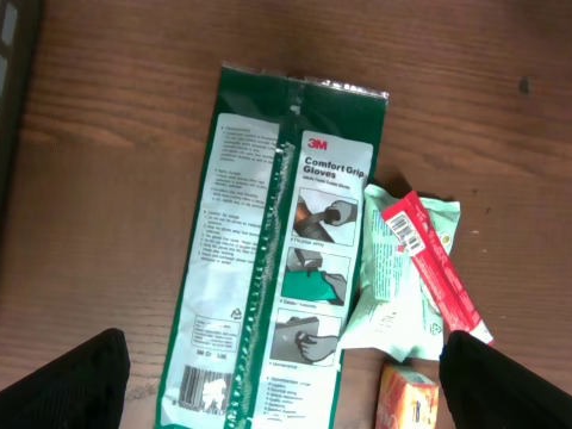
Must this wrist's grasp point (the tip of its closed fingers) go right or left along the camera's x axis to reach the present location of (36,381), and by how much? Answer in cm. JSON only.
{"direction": "left", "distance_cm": 4.4}

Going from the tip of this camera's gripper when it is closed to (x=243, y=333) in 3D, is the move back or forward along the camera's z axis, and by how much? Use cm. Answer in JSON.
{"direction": "forward", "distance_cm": 19.5}

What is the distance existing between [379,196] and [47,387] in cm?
27.2

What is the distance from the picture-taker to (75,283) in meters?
0.295

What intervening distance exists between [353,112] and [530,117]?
165 millimetres

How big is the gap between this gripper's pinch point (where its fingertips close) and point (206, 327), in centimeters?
20.7

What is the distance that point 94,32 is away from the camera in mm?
312

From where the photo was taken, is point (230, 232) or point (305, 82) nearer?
point (230, 232)

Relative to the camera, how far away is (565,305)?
0.336 meters

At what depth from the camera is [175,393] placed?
28.2 centimetres

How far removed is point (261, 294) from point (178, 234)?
82 millimetres

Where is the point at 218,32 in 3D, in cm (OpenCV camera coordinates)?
(-5.7, -15.2, 32.3)

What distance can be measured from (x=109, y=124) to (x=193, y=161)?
73mm

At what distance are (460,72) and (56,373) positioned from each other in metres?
0.370

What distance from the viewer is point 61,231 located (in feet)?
0.974

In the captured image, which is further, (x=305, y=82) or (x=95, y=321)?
(x=305, y=82)

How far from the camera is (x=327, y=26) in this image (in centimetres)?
33.4

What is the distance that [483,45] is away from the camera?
13.69 inches

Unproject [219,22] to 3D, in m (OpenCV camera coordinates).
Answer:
(-0.056, -0.162, 0.324)

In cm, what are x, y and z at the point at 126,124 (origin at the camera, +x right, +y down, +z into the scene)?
(-12.8, -7.2, 30.9)

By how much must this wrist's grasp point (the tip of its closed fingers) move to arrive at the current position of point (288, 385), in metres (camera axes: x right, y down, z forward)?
(0.004, 0.095, 0.195)

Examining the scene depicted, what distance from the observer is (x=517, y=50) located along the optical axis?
0.351 m

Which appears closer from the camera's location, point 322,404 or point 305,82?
point 322,404

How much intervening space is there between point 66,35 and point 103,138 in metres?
0.092

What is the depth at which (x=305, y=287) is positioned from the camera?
0.299 metres
